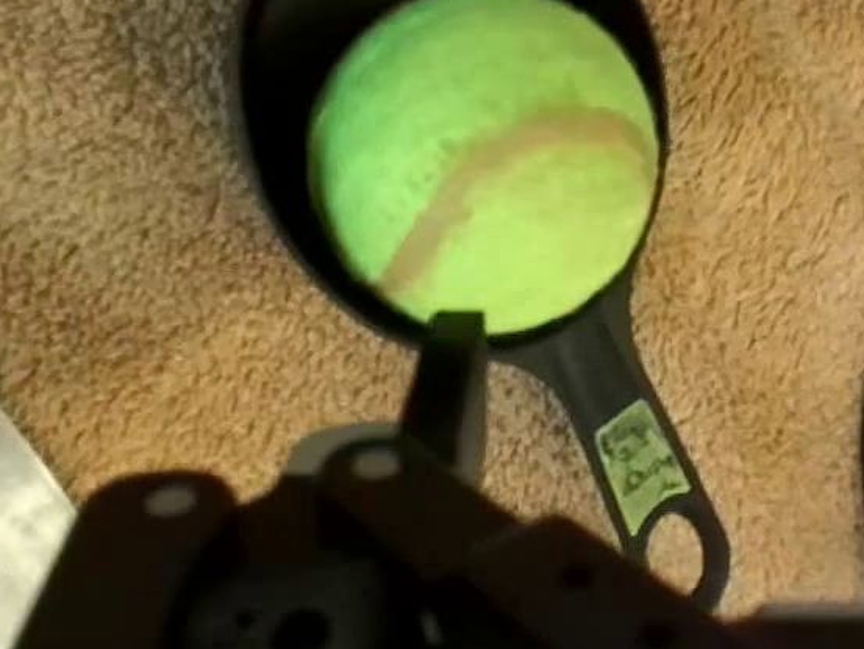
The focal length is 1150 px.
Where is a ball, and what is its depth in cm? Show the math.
Location: (481, 152)
Edges: (312, 122), (654, 190)
Span in the image = sqrt((654 - 312)^2 + (190 - 122)^2) = 349 px
Physical span ≈ 6.1 cm
Distance = focal length * physical span / span in the image = 1150 * 6.1 / 349 = 20.1 cm
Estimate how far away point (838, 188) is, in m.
0.291
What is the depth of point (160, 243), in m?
0.216
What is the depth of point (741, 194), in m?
0.279
